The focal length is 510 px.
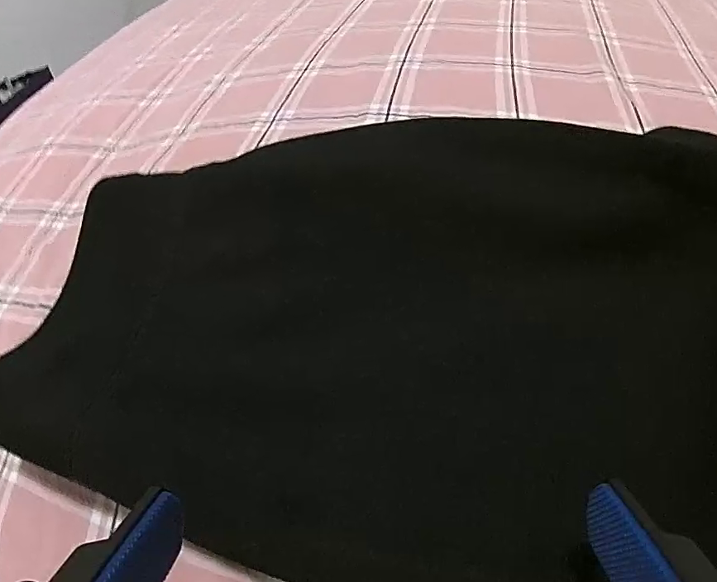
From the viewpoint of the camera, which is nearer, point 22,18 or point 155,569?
point 155,569

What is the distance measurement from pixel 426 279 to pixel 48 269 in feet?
0.84

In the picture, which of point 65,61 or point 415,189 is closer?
point 415,189

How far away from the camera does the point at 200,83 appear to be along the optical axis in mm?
456

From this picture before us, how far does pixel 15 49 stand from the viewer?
1.73m

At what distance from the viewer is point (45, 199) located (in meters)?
0.37

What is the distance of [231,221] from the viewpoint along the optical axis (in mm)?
260

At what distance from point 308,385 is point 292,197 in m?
0.11

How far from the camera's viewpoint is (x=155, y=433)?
189 millimetres

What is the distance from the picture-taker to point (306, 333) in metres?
0.21

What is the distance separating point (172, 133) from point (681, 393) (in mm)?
395

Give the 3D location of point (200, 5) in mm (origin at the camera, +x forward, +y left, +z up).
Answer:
(738, 271, 491)

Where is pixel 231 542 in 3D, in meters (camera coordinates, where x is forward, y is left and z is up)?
(0.156, 0.045, -0.086)

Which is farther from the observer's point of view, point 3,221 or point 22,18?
point 22,18

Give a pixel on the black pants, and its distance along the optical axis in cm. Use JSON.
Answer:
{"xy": [427, 340], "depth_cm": 19.4}

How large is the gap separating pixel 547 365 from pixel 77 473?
0.20m

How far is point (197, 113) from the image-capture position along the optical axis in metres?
0.40

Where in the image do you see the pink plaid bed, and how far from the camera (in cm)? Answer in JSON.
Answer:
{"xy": [509, 50], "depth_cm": 38.9}

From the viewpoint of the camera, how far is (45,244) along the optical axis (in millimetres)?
323
